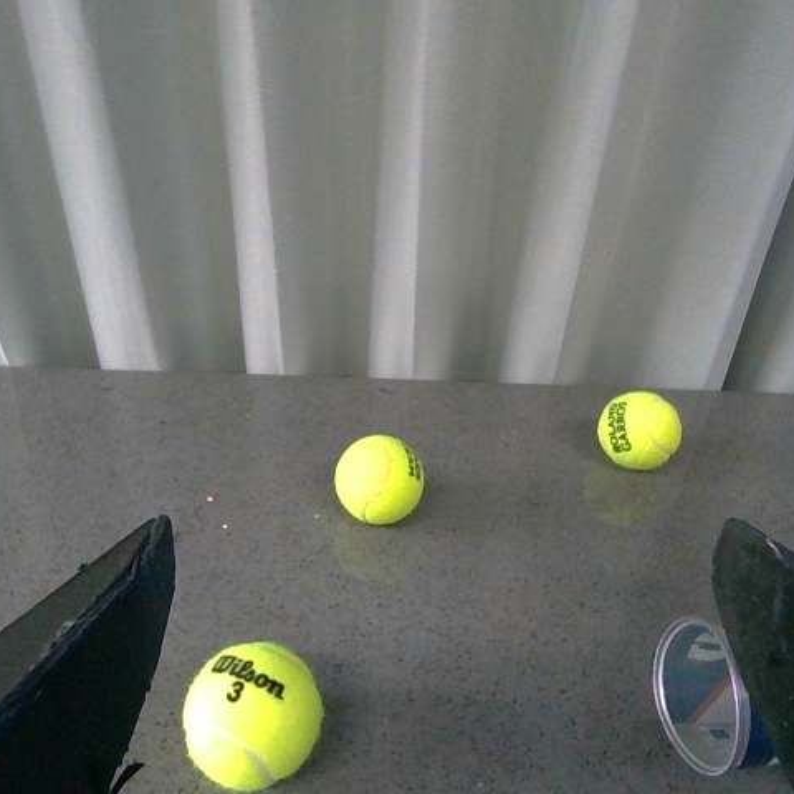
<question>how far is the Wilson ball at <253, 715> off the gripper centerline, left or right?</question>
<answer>About 67 mm left, I think.</answer>
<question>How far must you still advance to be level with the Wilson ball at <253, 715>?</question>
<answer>118 mm along the approach axis.</answer>
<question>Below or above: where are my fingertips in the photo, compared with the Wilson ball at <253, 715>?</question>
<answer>In the photo, the fingertips are above the Wilson ball at <253, 715>.</answer>
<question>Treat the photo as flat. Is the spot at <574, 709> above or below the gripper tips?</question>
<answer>In the photo, the spot at <574, 709> is below the gripper tips.</answer>
